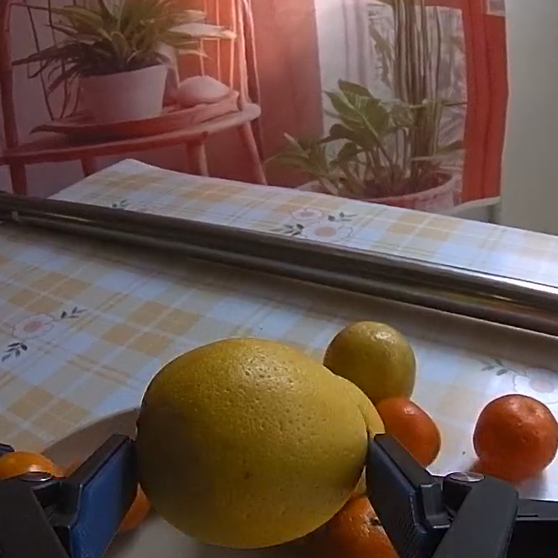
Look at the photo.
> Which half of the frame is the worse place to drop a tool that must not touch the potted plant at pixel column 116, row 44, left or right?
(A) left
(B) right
(A) left
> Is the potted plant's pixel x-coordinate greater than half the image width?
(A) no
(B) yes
(A) no
